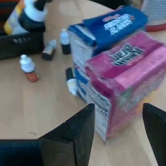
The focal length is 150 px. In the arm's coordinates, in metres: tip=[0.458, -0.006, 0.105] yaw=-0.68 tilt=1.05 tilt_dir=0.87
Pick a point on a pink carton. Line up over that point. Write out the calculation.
Pink carton: at (131, 73)
Where the gripper would land: (117, 112)
Gap right in the image ≈ 0.010 m
Gap up in the image ≈ 0.021 m
Image right, in the arm's axes = (cos(yaw), sin(yaw)) = (cos(-0.68), sin(-0.68)) = (0.778, -0.629)
Image up, in the arm's axes = (-sin(yaw), cos(yaw)) = (0.629, 0.778)
Move = gap right * image right + gap up * image up = 0.010 * (0.778, -0.629) + 0.021 * (0.629, 0.778) = (0.021, 0.010) m
New position = tip + move = (0.458, -0.006) + (0.021, 0.010) = (0.479, 0.004) m
Distance to move = sqrt(0.021^2 + 0.010^2) = 0.023 m
Lined up before moving (within 0.02 m)? 0.023 >= 0.02, so no
